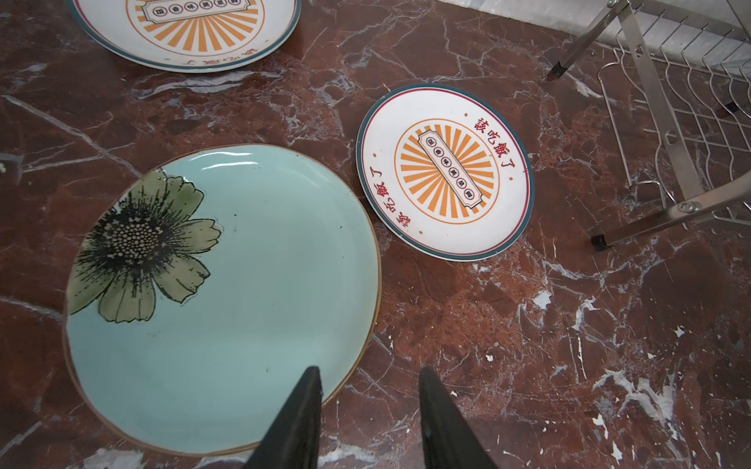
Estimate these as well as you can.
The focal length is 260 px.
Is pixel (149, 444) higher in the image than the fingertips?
No.
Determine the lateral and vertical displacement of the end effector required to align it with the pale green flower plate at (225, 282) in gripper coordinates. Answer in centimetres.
Go 10.9 centimetres left and 2.9 centimetres down.
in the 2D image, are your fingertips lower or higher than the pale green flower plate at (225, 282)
In the 2D image, the fingertips appear lower than the pale green flower plate at (225, 282).
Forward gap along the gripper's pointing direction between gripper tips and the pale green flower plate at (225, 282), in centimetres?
That'd be 9.5 centimetres.
